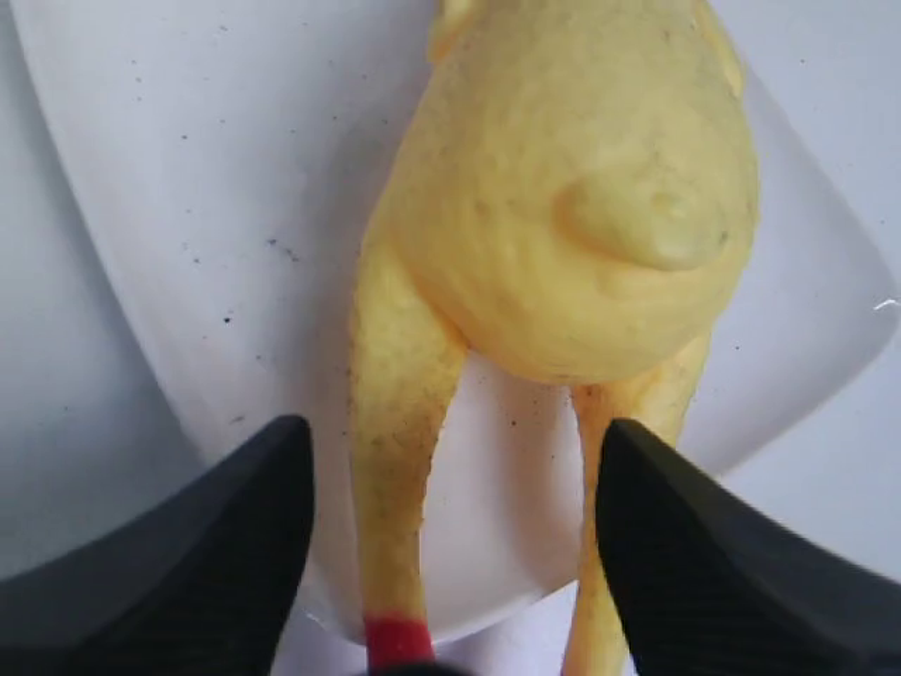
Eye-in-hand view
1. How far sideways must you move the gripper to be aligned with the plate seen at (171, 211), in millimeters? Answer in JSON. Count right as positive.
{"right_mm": -73}
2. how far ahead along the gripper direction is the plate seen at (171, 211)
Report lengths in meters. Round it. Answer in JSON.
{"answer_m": 0.08}
